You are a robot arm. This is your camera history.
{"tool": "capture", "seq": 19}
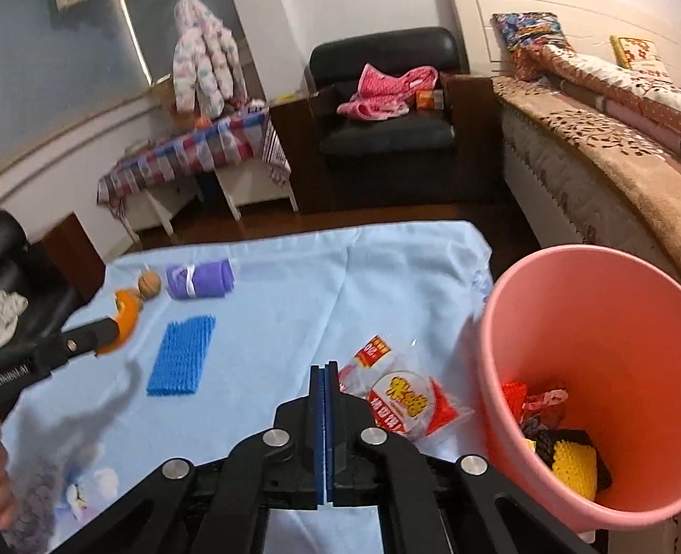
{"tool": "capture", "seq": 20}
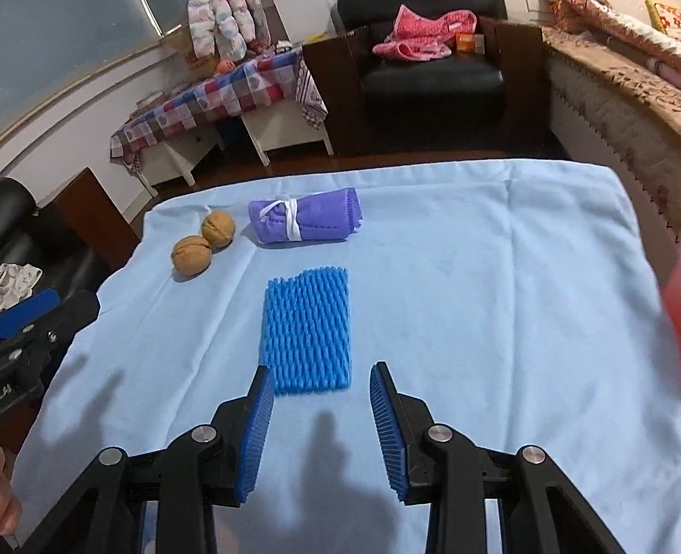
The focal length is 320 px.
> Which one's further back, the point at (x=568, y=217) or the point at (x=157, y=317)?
point at (x=157, y=317)
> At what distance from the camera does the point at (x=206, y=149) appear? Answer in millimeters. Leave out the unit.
1818
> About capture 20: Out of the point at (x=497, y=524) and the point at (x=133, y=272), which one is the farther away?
point at (x=133, y=272)
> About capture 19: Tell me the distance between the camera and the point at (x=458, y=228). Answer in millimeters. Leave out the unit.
312
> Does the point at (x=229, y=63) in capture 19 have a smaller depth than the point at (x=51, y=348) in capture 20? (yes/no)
no
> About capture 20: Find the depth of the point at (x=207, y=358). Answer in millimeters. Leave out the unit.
210
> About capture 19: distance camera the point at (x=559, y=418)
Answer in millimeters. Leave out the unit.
286
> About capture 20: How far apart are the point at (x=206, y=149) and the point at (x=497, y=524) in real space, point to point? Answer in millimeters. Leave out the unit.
2160
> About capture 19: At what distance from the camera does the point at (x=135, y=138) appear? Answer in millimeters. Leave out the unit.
1842
